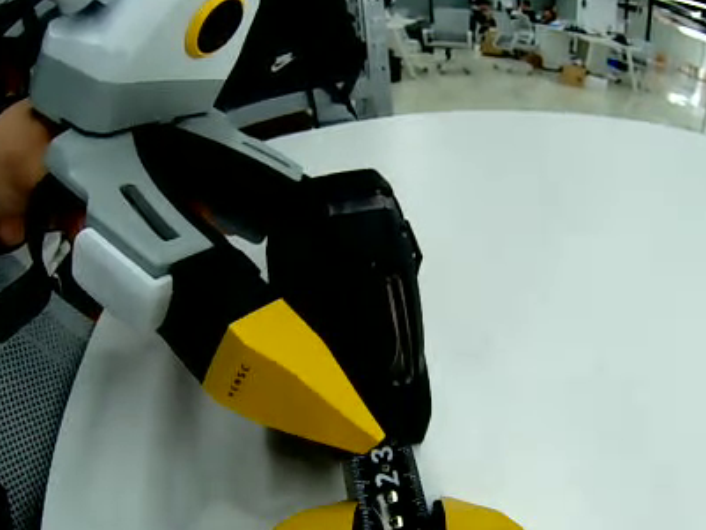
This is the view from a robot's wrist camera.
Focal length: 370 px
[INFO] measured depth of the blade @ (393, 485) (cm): 10.2
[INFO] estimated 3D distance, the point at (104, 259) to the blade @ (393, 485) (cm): 10.5
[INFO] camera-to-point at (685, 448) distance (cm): 10.2
